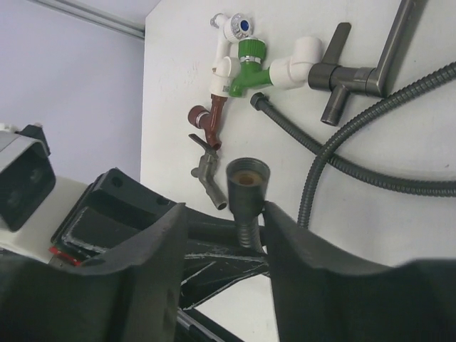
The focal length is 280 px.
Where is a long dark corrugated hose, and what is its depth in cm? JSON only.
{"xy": [444, 75], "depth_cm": 22.9}
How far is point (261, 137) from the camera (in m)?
0.404
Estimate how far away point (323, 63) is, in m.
0.306
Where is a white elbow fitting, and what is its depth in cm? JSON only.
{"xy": [288, 71], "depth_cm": 32.9}
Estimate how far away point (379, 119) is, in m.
0.278
